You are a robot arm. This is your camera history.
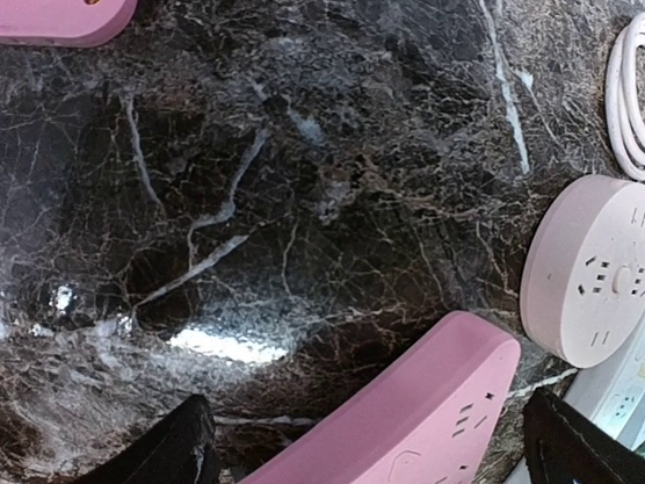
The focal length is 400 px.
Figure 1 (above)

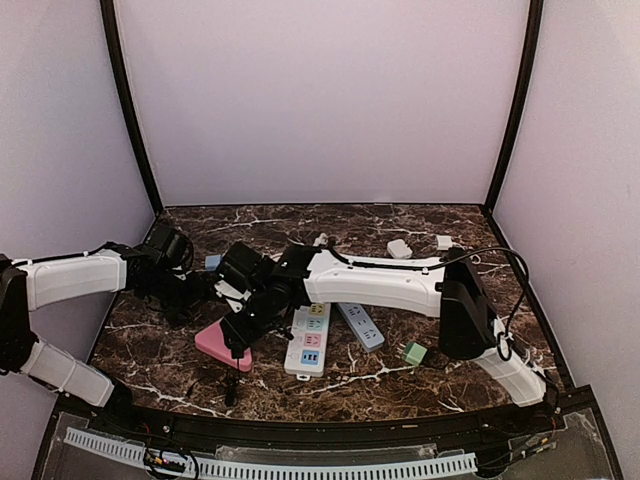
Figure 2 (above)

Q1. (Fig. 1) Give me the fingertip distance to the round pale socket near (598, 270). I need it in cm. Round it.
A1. 13

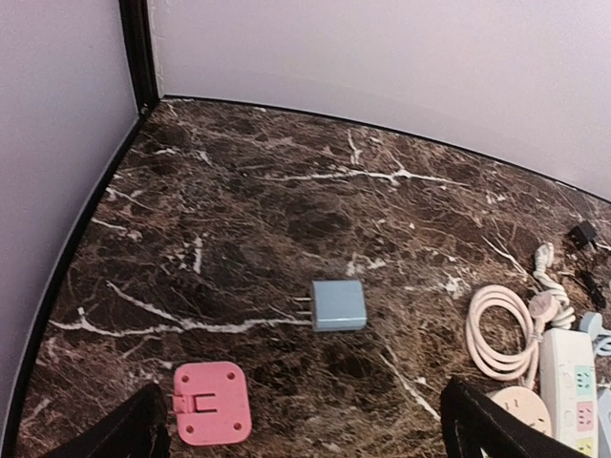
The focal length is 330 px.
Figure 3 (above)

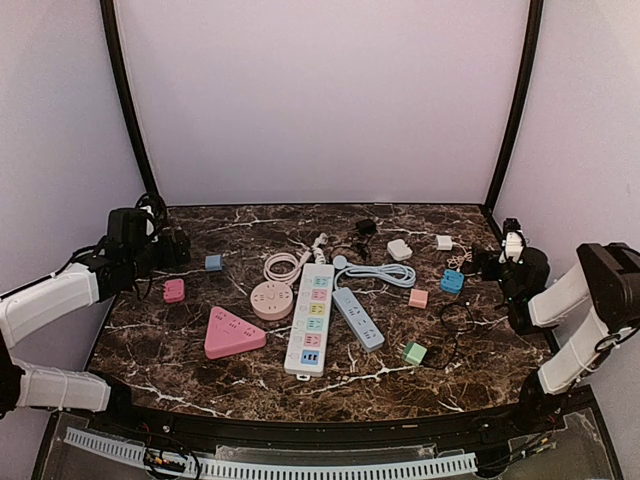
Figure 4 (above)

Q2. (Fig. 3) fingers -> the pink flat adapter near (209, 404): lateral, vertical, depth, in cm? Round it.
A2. 7 to the left; 12 down; 8 forward

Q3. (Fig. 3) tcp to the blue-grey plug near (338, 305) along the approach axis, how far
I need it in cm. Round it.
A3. 15

